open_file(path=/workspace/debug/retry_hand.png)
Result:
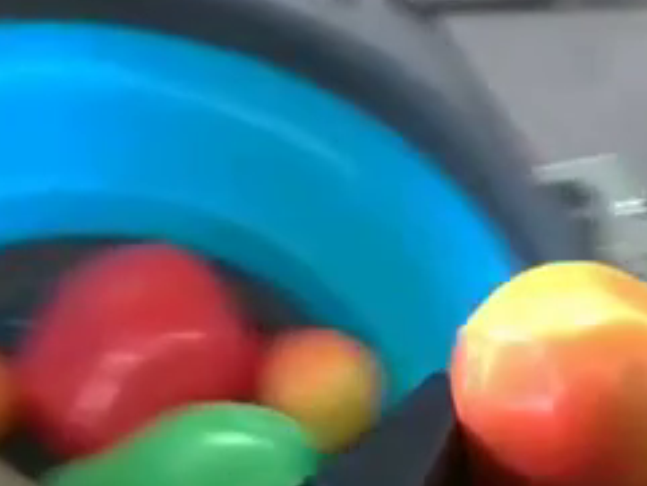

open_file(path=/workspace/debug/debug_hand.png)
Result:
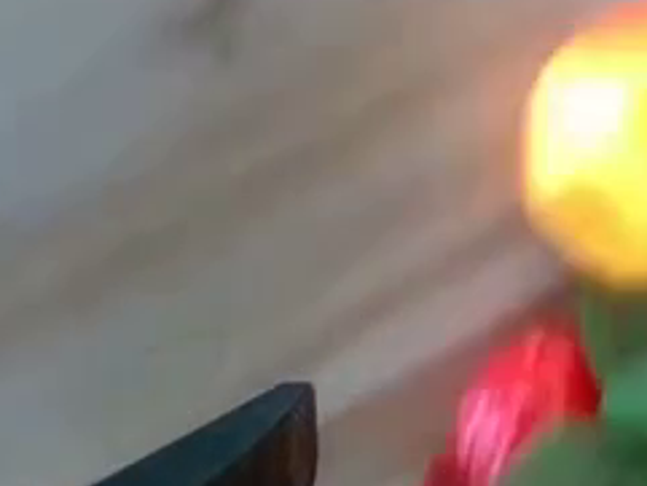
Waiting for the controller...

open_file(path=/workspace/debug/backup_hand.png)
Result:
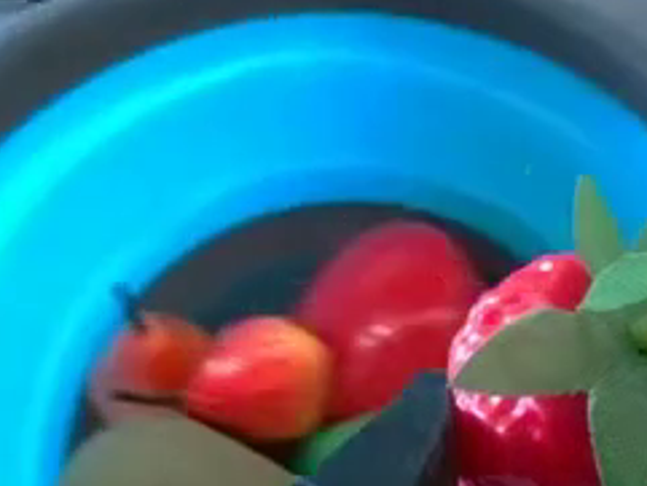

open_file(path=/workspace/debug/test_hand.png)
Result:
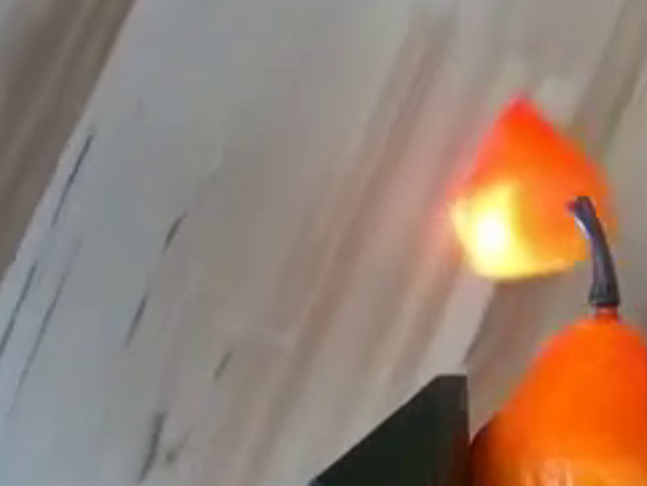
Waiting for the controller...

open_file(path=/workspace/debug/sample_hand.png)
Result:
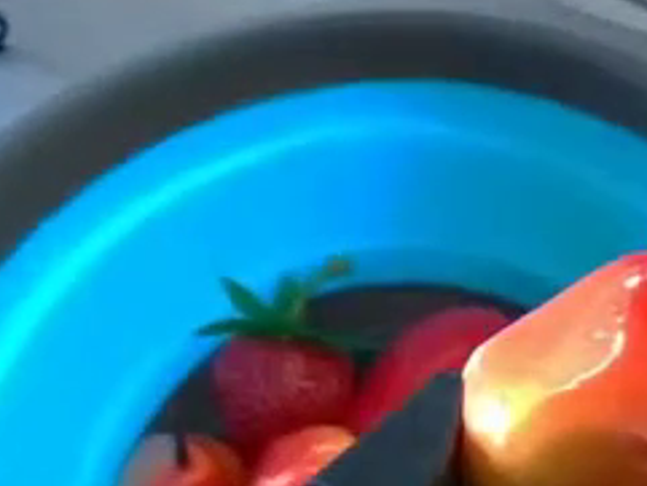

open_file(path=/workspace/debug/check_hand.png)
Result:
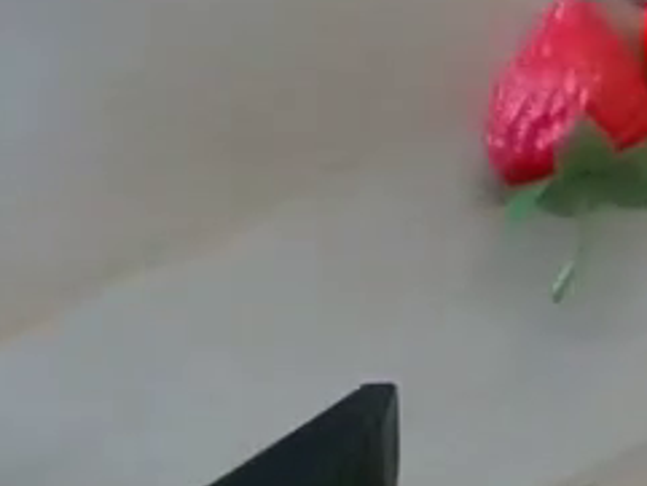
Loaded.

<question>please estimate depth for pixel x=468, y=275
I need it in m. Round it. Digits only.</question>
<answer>0.18</answer>
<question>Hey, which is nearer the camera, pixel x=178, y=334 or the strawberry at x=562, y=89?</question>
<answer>strawberry at x=562, y=89</answer>
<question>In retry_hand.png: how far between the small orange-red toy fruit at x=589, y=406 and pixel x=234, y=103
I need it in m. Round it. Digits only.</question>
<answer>0.17</answer>
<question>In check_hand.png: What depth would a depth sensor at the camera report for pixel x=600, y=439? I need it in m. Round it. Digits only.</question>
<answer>0.19</answer>
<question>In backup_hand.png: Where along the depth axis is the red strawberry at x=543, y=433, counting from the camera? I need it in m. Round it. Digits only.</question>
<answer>0.09</answer>
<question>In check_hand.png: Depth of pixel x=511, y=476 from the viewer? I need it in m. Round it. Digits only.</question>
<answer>0.19</answer>
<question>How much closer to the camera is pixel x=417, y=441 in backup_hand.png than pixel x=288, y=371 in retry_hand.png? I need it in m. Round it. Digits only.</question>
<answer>0.14</answer>
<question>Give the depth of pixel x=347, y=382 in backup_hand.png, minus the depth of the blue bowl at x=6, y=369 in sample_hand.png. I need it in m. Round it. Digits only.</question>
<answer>0.05</answer>
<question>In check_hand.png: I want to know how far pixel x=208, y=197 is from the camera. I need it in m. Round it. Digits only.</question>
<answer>0.17</answer>
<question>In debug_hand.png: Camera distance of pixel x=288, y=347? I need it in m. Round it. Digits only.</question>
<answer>0.11</answer>
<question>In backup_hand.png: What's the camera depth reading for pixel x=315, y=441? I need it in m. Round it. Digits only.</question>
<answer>0.21</answer>
